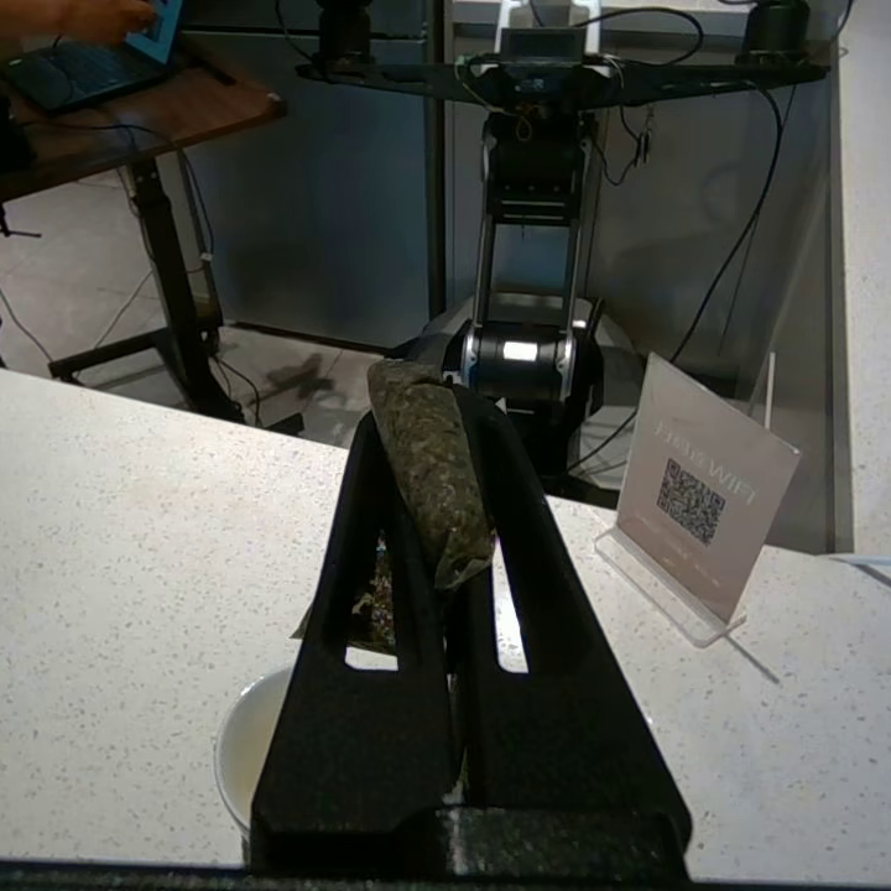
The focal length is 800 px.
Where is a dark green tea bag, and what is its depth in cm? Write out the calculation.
Position in the image: (430, 483)
Edges: (396, 482), (472, 456)
Size in pixels = sqrt((472 - 396)**2 + (482 - 456)**2) = 80 px
Real size ~ 1.1 cm
Distance = focal length * real size / size in pixels = 800 * 1.1 / 80 = 11.0 cm
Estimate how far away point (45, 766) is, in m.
0.473
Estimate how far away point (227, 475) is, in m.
0.625
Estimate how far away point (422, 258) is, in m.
1.742
